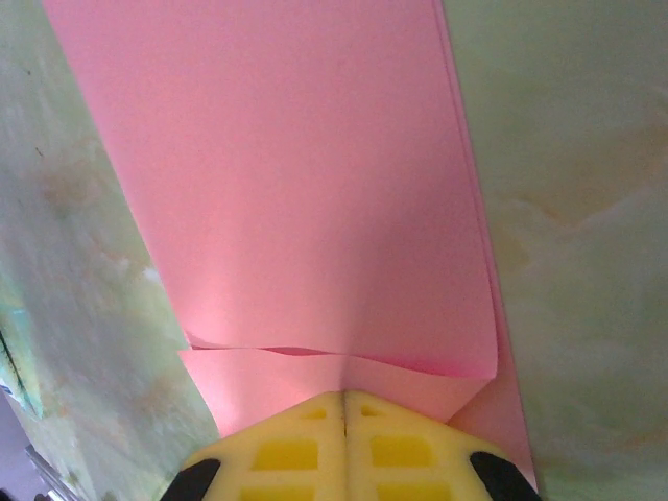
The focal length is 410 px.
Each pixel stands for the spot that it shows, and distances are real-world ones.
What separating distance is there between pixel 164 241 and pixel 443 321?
8.6cm

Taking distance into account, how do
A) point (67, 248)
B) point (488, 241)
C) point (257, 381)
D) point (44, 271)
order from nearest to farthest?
point (488, 241) < point (257, 381) < point (67, 248) < point (44, 271)

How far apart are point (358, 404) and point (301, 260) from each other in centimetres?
3.2

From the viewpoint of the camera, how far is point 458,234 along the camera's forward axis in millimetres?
63

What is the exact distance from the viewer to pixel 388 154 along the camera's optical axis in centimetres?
6.5

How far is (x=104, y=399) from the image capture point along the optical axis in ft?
0.74

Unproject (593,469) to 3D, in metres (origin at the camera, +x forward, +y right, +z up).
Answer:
(0.063, 0.041, -0.034)

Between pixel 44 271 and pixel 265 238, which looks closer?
pixel 265 238

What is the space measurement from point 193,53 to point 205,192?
3.1 centimetres

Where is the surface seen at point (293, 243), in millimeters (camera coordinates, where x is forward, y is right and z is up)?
(86, -9, 2)

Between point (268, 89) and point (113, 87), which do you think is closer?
point (268, 89)

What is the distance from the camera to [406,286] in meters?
0.07

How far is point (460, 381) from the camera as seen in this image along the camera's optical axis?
0.07 meters

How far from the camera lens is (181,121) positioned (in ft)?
0.31

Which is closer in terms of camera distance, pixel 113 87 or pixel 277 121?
pixel 277 121

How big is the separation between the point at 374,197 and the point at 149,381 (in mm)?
146

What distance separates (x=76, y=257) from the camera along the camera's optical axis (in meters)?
0.17

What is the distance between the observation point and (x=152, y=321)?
146 mm

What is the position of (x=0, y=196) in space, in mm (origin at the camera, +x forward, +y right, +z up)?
(202, -169, 27)

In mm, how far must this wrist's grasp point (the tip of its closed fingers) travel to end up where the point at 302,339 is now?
19

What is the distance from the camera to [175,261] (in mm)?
119

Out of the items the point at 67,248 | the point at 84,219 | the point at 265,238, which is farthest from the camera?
the point at 67,248

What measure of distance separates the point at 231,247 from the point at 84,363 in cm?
18.2

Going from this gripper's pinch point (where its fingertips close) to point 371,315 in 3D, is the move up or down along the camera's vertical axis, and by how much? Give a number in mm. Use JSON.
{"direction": "up", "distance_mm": 24}

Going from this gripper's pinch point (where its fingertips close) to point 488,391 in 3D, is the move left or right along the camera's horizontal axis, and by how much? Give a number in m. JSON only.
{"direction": "right", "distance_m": 0.025}

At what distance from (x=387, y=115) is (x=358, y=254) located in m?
0.03

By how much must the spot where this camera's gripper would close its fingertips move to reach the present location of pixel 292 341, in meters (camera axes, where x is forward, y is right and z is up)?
(0.006, -0.012, 0.015)
